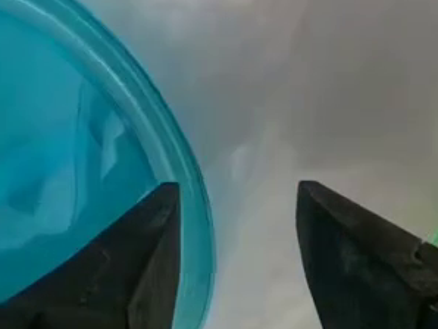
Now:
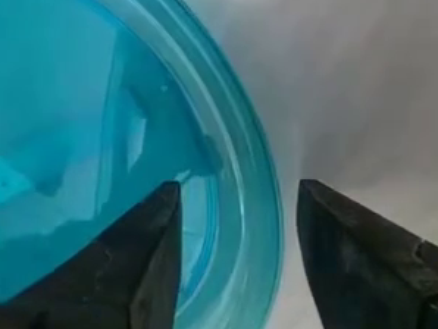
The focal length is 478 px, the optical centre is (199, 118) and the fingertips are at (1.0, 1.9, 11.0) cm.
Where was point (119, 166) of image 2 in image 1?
[92, 176]
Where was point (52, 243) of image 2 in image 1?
[24, 256]
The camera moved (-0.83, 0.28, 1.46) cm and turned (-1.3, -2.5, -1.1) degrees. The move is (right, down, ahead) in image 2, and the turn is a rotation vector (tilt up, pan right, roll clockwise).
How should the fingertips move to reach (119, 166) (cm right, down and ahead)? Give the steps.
Match in image 1: (92, 176)
Lens distortion: small
Without the rotation = (92, 176) rotated by (1.3, 2.5, 1.1) degrees = (113, 163)
Shift in x = 113 - 119 = -6 px, too small to triangulate
Estimated depth ≈ 12.5 cm
Right of the camera = (x - centre x) · depth / focal length = (119 - 199) · 12.5 / 478 = -2.1 cm
Down from the camera = (y - centre y) · depth / focal length = (166 - 118) · 12.5 / 478 = 1.3 cm
From the fingertips = (right, down, depth) - fingertips = (-2.1, 1.3, 12.5) - (1.0, 1.9, 11.0) = (-3.1, -0.6, 1.5) cm
Would closing now pinch that exact spot? no
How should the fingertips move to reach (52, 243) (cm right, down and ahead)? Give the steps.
Match in image 1: (24, 256)
Lens distortion: small, but there's too little parallax to triangulate reliably
Estimated depth ≈ 13.9 cm
Right of the camera = (x - centre x) · depth / focal length = (52 - 199) · 13.9 / 478 = -4.3 cm
Down from the camera = (y - centre y) · depth / focal length = (243 - 118) · 13.9 / 478 = 3.6 cm
From the fingertips = (right, down, depth) - fingertips = (-4.3, 3.6, 13.9) - (1.0, 1.9, 11.0) = (-5.3, 1.7, 2.9) cm
Would closing now pinch that exact spot? no
